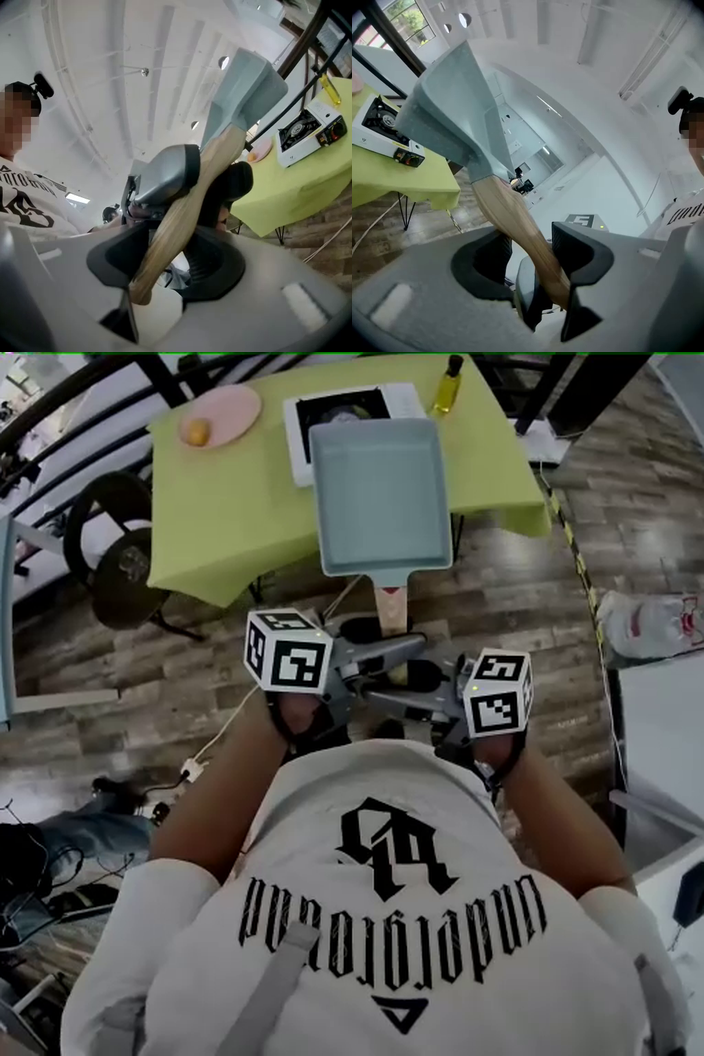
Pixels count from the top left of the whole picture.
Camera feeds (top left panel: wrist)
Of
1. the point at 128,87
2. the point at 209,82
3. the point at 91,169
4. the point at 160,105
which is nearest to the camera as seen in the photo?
the point at 128,87

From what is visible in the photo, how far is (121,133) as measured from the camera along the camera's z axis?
10.565 ft

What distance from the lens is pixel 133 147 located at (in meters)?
4.253

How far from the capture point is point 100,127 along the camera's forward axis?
7.492 ft

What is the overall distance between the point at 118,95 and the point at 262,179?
3383mm

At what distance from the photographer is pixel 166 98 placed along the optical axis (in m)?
3.819

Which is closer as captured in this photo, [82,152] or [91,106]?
[91,106]

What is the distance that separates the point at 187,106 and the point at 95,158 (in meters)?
5.442

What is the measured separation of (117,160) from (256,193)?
4535 millimetres

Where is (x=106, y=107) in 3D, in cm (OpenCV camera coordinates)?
(-179.6, -181.6, 208.3)

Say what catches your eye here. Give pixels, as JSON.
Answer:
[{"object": "handle", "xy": [182, 212]}, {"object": "pan", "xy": [244, 85]}]

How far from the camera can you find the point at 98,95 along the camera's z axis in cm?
163.5

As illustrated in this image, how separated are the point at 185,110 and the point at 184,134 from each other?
1.435 m

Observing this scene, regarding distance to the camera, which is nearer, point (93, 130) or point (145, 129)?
point (93, 130)

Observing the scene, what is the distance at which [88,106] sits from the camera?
63.85 inches

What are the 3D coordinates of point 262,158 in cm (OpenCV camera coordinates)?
(61.8, -12.0, 62.9)

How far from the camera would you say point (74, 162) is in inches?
85.41

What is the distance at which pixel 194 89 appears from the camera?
177.89 inches
